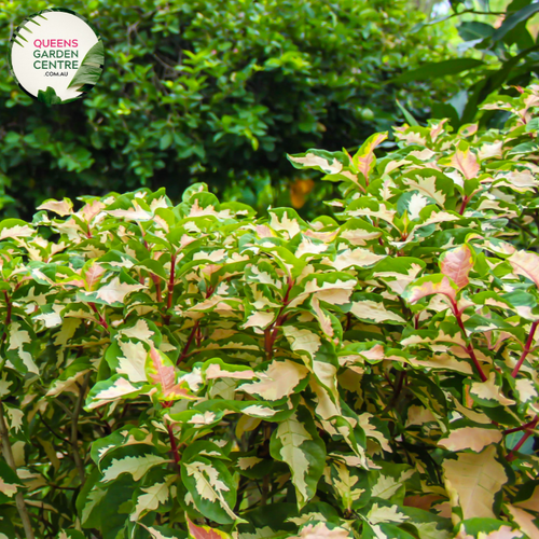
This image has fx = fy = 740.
teleop here, will the green leaf at (300, 452) fit between the pads at 1 inch open? nope
how long the red stem at (469, 344) in real life I'd say 4.5 inches.
